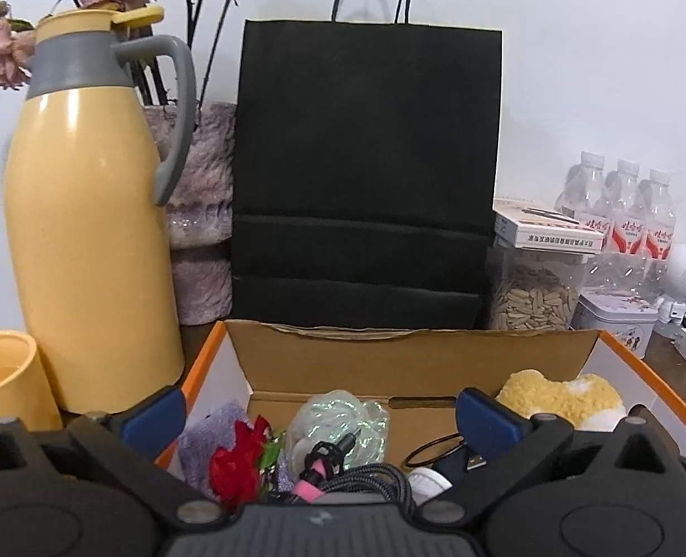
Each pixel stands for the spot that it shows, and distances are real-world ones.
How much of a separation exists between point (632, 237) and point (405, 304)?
0.327 m

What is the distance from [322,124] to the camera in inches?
14.70

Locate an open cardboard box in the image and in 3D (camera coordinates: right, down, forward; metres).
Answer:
[411, 353], at (0.053, 0.058, 0.316)

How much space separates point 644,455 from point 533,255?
1.116ft

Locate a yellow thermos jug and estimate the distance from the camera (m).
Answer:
(93, 225), 0.244 m

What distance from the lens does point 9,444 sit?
6.5 cm

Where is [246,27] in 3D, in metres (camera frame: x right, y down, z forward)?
(-0.092, -0.248, 0.346)

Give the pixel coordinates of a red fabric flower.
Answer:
(238, 459)

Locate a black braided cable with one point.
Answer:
(366, 482)

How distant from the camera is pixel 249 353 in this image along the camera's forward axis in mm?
310

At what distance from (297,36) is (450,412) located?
14.51 inches

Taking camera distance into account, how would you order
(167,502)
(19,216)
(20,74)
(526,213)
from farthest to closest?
(526,213), (20,74), (19,216), (167,502)

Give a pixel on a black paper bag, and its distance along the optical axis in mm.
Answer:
[366,169], 383 mm

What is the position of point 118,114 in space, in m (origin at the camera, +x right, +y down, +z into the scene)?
(-0.158, -0.119, 0.248)

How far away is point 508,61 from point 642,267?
322 millimetres

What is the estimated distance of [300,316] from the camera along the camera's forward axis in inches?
16.82

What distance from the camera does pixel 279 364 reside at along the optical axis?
31.6 cm

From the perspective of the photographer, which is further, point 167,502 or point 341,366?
point 341,366

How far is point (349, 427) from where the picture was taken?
22.6 centimetres

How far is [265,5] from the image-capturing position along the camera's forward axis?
0.420m

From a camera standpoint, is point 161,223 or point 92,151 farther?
point 161,223

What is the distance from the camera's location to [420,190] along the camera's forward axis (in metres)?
0.383
